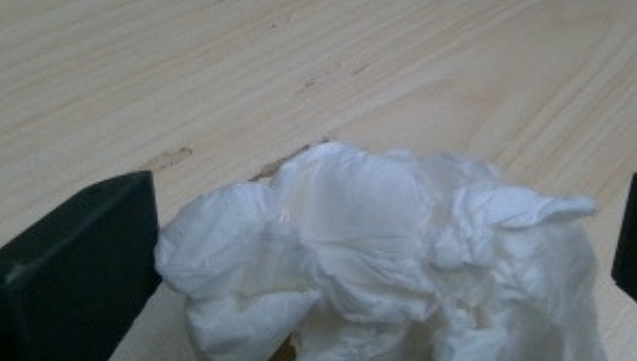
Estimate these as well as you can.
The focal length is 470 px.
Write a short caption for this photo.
A crumpled white tissue sits between two dark gripper fingers.
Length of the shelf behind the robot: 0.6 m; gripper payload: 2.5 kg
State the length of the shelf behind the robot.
0.6 m
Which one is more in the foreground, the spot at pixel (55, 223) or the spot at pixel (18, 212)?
spot at pixel (55, 223)
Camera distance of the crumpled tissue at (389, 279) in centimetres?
8
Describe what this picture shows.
A crumpled white wad that looks like tissue lies on a pale wood-grain surface, with a dark gripper finger at each side of the view.
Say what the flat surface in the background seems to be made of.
Light-coloured wood
